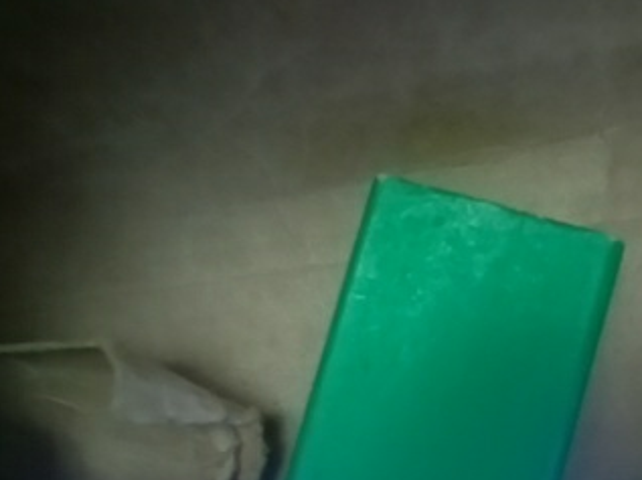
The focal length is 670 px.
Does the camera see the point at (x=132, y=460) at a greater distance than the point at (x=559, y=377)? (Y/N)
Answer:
Y
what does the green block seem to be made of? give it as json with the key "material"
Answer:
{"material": "painted wood or plastic"}
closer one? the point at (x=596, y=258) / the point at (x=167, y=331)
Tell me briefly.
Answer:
The point at (x=596, y=258).
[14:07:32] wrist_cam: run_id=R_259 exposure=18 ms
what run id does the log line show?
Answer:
R_259
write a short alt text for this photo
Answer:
a green block lying on a dim beige surface, with a crumpled tan object in the lower left corner.
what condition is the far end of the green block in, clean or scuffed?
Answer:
a bit scuffed
